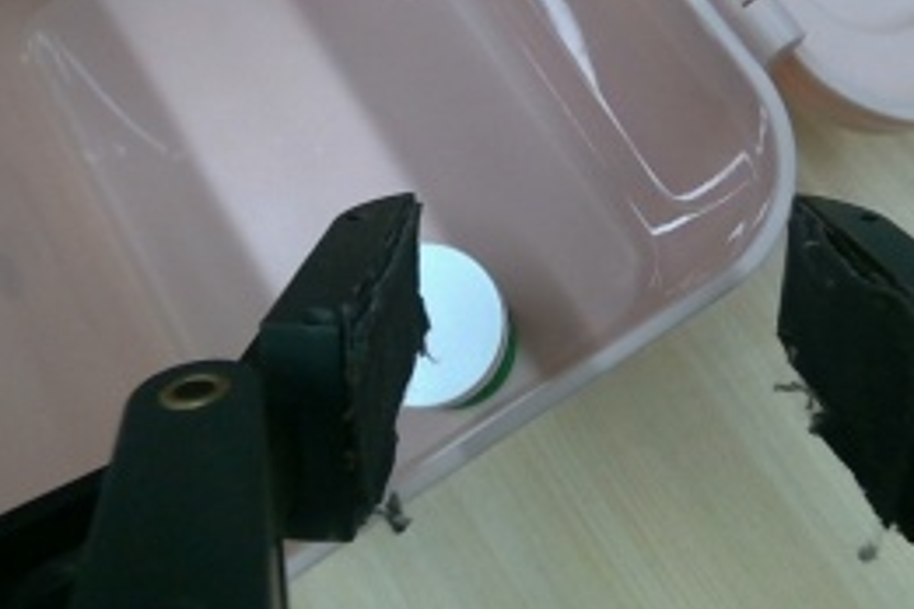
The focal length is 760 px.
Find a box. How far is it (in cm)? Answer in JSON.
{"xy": [148, 134], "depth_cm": 26.0}
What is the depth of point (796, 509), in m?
0.23
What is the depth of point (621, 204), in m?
0.25
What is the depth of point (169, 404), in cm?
6.5
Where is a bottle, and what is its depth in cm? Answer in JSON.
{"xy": [464, 330], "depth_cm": 18.6}
